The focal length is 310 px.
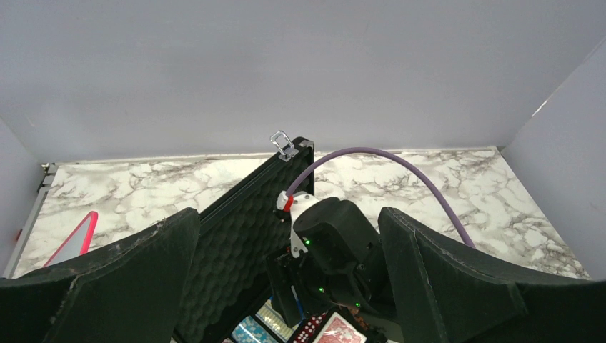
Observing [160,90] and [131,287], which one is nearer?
[131,287]

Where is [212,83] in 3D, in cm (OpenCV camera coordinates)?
(-17.6, -17.3, 58.2)

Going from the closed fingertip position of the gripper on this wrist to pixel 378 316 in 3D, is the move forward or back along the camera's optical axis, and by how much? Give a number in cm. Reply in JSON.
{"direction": "forward", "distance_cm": 12.3}

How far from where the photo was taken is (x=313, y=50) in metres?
0.565

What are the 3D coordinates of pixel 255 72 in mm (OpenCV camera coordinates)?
(-95, -193, 581)

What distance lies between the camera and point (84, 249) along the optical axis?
31.5 centimetres

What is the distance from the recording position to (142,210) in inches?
24.17

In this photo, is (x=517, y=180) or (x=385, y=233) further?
(x=517, y=180)

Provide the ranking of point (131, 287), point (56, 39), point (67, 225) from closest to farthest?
point (131, 287) < point (56, 39) < point (67, 225)

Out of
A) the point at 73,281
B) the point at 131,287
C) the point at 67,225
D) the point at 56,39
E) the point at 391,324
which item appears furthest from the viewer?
the point at 67,225

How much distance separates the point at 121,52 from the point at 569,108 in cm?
96.3

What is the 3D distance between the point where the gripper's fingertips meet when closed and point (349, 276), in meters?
0.177

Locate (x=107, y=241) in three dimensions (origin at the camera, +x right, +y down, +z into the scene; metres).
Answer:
(-0.366, 0.122, 0.565)

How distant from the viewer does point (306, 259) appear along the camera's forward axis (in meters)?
0.380

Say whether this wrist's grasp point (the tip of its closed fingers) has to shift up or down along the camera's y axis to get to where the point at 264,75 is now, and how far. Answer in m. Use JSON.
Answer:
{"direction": "up", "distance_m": 0.208}

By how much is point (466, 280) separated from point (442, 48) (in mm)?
644

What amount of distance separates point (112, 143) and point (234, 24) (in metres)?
0.376

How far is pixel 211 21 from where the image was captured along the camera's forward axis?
49.3 cm

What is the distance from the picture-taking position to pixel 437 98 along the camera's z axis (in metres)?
0.710

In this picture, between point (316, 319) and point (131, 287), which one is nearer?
point (131, 287)

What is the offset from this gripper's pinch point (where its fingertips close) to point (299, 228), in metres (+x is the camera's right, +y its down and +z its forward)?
(0.001, 0.034, 0.160)

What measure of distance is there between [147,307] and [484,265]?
99mm

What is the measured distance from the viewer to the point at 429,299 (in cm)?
9.3

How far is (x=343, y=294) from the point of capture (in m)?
0.319

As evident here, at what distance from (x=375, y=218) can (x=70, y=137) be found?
0.656m

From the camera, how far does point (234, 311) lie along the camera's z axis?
48.4cm

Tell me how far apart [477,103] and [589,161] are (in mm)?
271
